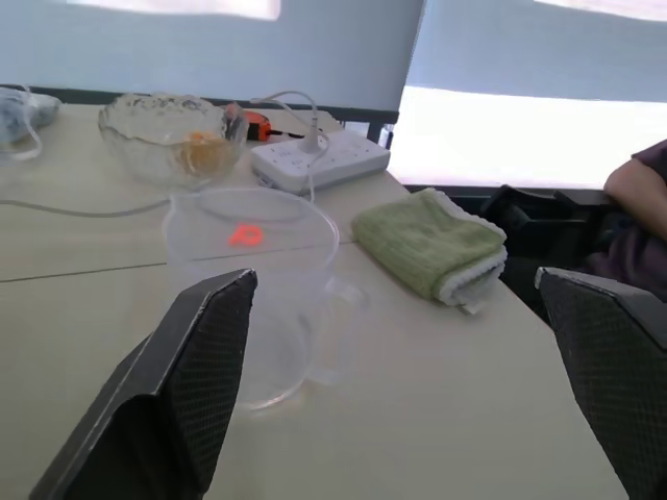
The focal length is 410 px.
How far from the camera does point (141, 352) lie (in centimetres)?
6.3

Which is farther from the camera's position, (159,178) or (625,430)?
(159,178)

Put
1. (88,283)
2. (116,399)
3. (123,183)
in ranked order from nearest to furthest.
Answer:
(116,399)
(88,283)
(123,183)

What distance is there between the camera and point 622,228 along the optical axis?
849 mm

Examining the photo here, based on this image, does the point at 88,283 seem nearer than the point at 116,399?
No

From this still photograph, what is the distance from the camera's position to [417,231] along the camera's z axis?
435 millimetres

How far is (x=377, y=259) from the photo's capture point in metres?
0.420

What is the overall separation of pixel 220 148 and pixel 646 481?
0.489 m

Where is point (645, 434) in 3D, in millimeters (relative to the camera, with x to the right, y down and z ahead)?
(50, 29, 65)

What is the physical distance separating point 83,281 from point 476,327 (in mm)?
328

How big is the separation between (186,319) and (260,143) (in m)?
0.548

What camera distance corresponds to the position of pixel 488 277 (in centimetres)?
41.5

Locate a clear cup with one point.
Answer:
(261, 292)

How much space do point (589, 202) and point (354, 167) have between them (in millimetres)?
559

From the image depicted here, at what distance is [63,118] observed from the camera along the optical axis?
0.529 m

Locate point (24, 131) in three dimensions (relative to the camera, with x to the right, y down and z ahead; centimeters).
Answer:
(-34.8, -13.6, 46.8)

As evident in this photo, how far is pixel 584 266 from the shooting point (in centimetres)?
85.3

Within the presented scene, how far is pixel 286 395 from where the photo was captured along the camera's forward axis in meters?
0.271
